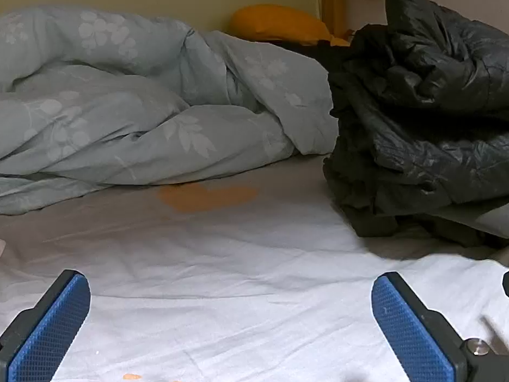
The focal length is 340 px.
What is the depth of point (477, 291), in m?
0.198
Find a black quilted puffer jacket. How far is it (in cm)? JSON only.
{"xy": [448, 111], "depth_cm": 20.0}
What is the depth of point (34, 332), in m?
0.070
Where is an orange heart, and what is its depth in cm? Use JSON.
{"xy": [185, 197], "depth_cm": 43.3}
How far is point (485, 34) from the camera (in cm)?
20.0
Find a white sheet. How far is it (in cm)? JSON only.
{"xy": [231, 330], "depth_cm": 20.0}
